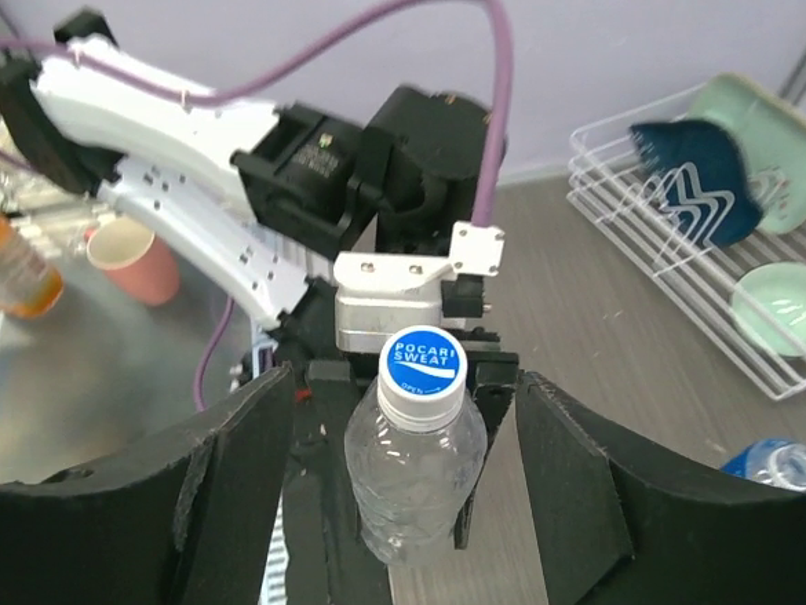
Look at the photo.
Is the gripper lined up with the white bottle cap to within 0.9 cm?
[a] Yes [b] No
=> [b]
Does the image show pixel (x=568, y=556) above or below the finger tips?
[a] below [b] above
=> [a]
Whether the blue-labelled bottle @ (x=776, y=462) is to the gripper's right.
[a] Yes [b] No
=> [a]
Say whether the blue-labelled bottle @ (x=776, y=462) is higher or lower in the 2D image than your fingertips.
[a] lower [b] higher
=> [a]
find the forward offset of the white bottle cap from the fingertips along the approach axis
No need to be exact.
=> 2 cm
